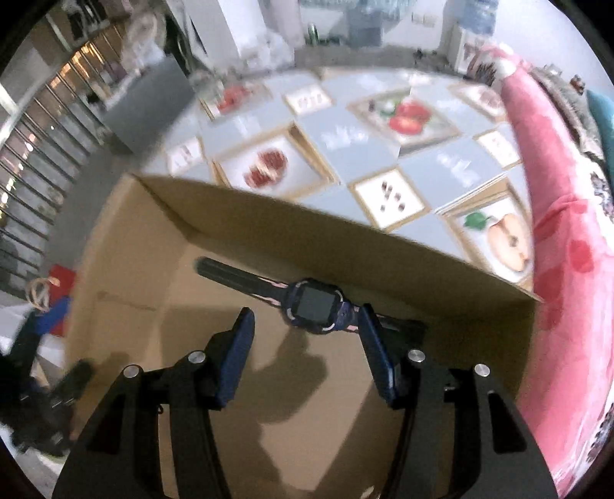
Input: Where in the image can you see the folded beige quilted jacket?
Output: I can't answer that: there isn't a folded beige quilted jacket in the photo.
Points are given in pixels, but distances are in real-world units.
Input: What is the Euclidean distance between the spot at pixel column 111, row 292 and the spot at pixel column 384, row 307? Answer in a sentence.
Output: Between the spot at pixel column 111, row 292 and the spot at pixel column 384, row 307, the distance is 25.2 centimeters.
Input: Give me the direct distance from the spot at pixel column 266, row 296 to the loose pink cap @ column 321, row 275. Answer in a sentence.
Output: I don't see the loose pink cap anywhere in the frame.
